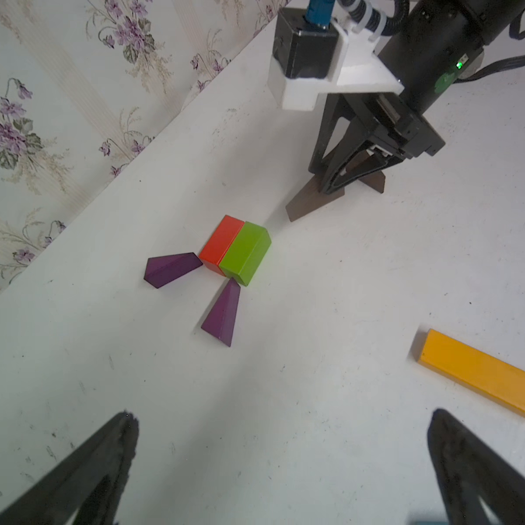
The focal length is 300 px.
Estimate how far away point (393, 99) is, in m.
0.211
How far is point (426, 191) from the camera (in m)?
0.347
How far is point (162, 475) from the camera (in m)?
0.267
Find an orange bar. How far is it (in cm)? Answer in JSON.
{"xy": [482, 375], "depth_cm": 24.1}
